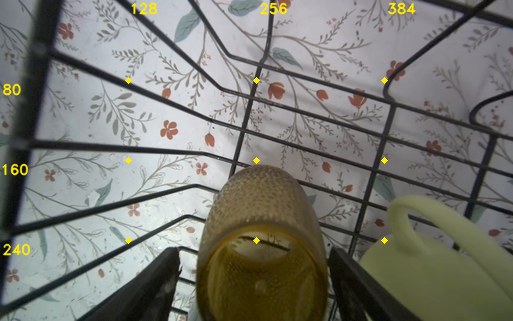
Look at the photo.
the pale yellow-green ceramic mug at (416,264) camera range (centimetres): 11.4
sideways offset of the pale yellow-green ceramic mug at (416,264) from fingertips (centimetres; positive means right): 10.4
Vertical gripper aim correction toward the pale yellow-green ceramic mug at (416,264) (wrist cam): down
